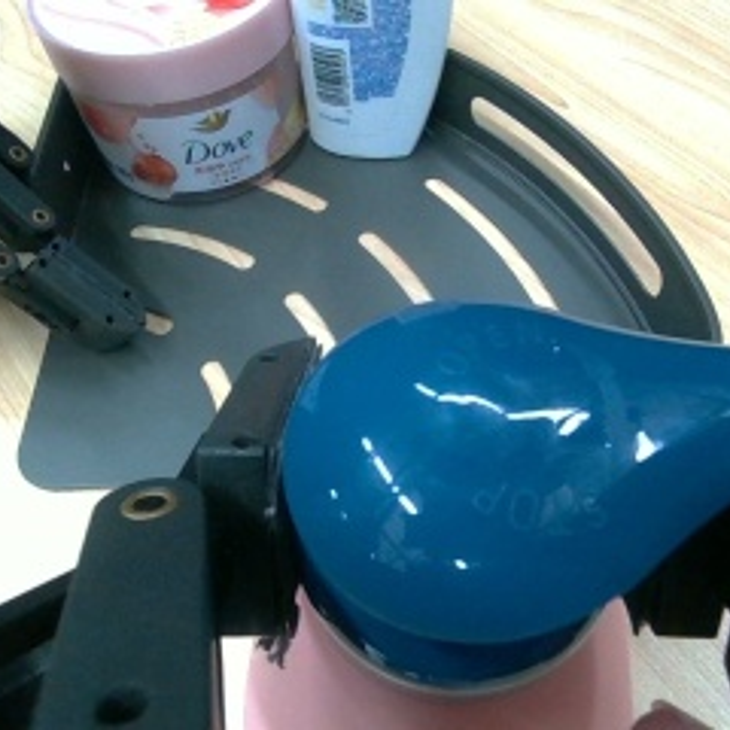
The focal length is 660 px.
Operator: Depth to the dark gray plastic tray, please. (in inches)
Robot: 10.7 in
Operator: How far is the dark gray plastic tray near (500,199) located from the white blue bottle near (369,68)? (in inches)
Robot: 2.9 in
